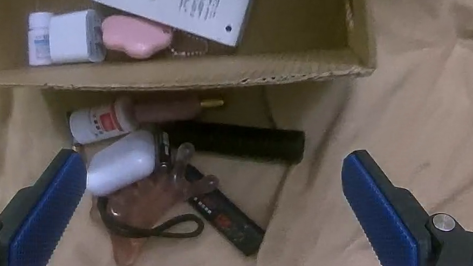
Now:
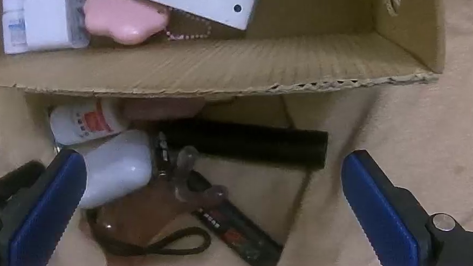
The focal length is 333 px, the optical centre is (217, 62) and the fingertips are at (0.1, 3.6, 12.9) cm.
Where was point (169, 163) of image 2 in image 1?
[170, 157]
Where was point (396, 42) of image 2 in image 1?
[354, 52]
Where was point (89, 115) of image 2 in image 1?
[104, 116]
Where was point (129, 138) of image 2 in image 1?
[137, 136]
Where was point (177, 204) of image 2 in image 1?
[175, 192]
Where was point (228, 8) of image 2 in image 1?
[221, 28]
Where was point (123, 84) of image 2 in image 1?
[132, 82]
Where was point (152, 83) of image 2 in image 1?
[155, 80]
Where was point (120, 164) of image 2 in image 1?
[129, 156]
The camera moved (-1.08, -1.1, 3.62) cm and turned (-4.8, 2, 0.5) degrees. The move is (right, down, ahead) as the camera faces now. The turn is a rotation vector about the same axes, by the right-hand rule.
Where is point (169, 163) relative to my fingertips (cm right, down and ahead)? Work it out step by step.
Match in image 1: (170, 157)
Lens distortion: small
With the camera's turn undone = (170, 157) rotated by (4.8, -2, -0.5) degrees = (160, 128)
Parallax in y = 128 - 163 = -35 px
Pixels from centre = 128 - 62 = 66 px
Depth = (focal length * move down - pixels from centre * move ahead) / parallax = (333 * (-1.1) - 66 * 3.62) / (-35) = (-366.3 - 238.92) / (-35) = -605.22 / (-35) = 17.3 cm
Right of the camera ≈ -2.6 cm
Down from the camera ≈ 5.5 cm
Offset = (right, down, depth) - fingertips = (-2.6, 5.5, 17.3) - (0.1, 3.6, 12.9) = (-2.7, 1.9, 4.4) cm
Between the fingers? no
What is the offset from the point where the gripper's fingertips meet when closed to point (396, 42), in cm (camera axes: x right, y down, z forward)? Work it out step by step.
Match in image 1: (354, 52)
Lens distortion: too large to triangulate
Depth by eye ≈ 12.6 cm
Right of the camera ≈ 7.6 cm
Down from the camera ≈ -0.8 cm
Offset = (right, down, depth) - fingertips = (7.6, -0.8, 12.6) - (0.1, 3.6, 12.9) = (7.5, -4.4, -0.3) cm
Between the fingers? no
